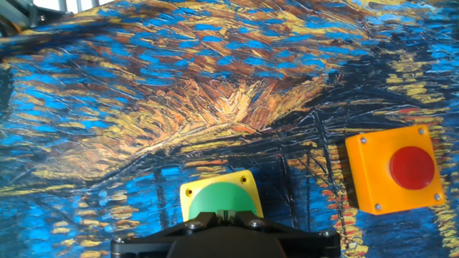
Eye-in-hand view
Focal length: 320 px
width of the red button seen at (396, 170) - 4.0 cm.
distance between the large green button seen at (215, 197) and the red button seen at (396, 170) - 16.2 cm.
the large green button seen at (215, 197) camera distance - 28.1 cm.
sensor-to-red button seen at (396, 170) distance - 28.9 cm.
